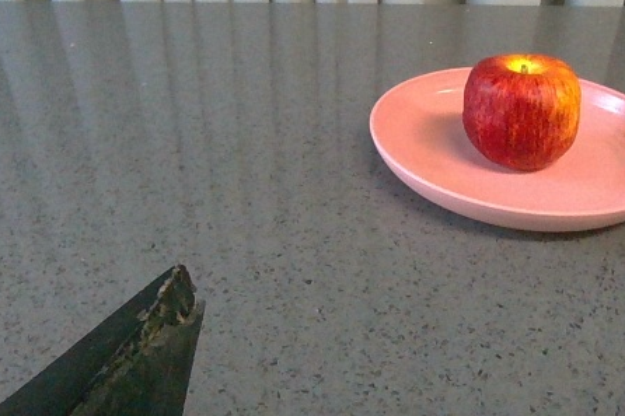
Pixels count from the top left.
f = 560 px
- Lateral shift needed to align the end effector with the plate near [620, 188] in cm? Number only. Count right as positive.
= 14.1
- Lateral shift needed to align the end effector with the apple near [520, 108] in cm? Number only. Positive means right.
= 7.7
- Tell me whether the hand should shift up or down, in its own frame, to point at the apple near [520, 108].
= down
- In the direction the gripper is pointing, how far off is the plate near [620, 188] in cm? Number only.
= 19.9
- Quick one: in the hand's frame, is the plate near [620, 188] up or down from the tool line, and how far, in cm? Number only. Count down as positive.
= 11.3
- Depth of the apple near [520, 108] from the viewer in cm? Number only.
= 31.4
